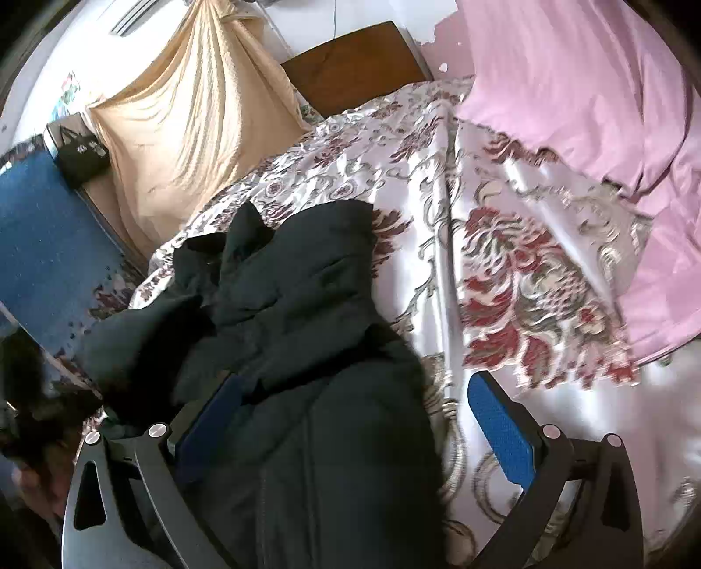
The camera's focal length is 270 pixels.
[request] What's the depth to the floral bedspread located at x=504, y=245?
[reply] 20.3 cm
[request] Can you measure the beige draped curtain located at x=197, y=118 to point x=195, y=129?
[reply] 6.3 cm
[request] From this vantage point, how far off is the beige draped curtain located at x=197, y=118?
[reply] 100.0 cm
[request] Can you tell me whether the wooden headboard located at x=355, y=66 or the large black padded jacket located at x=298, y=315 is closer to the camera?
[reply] the large black padded jacket
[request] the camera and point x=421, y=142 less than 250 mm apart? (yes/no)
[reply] no
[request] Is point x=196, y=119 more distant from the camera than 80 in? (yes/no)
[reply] no
